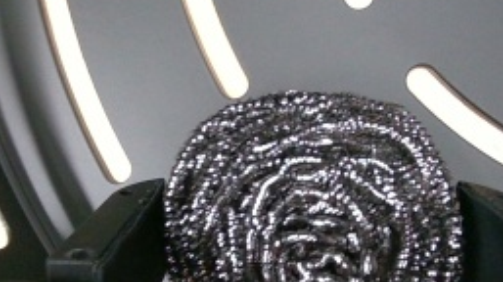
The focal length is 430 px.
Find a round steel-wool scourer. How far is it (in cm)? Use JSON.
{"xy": [314, 220], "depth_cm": 6.8}
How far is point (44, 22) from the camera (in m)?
0.123
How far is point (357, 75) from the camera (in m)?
0.114
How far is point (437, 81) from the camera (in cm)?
11.2
